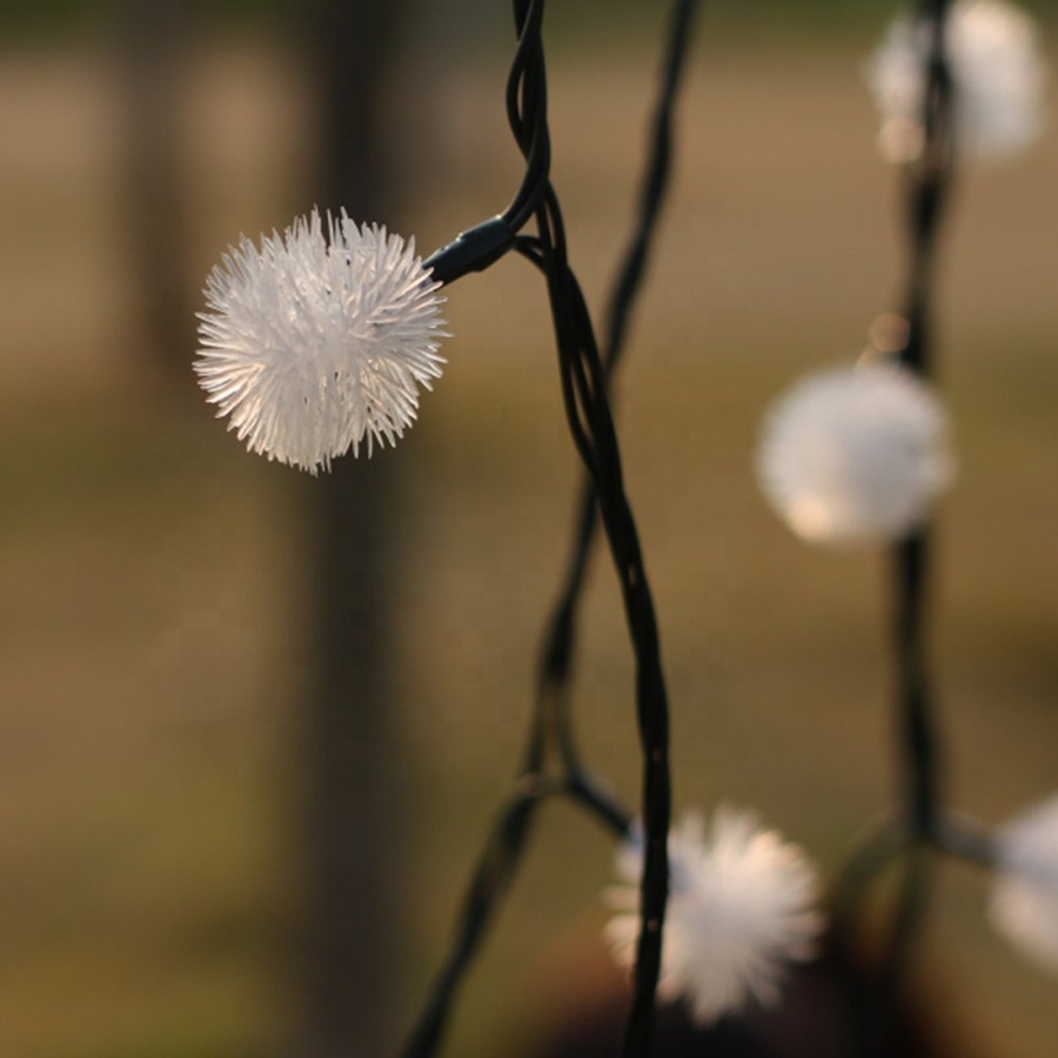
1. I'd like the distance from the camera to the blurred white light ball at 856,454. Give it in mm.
414 mm
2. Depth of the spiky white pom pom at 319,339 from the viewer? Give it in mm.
284 mm
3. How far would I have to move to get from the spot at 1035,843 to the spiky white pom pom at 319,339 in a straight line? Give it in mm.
196 mm
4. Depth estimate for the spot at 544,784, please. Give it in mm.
371 mm
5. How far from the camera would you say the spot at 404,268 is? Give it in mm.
283 mm
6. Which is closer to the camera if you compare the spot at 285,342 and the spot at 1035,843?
the spot at 285,342
